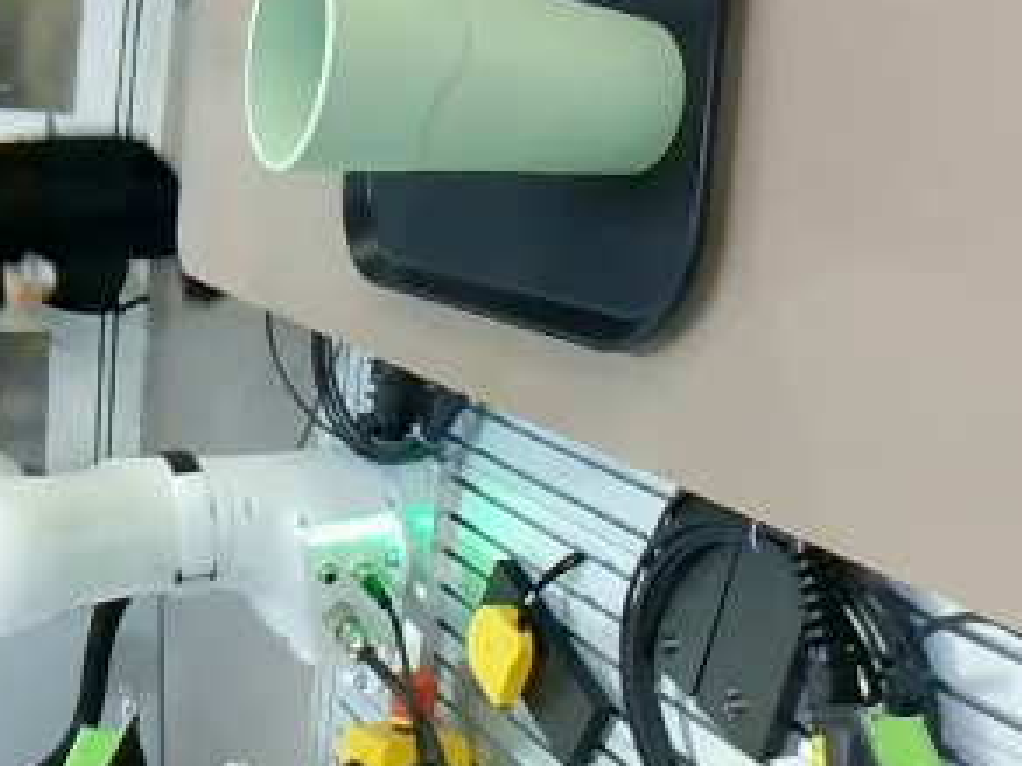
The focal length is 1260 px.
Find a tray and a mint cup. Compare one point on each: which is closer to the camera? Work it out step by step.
Tray: at (582, 260), depth ≈ 56.3 cm
Mint cup: at (386, 61), depth ≈ 42.0 cm
Compare the depths: 42.0 < 56.3
Answer: mint cup
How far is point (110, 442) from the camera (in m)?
4.283
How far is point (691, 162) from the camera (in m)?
0.493
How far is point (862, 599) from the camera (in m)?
0.592
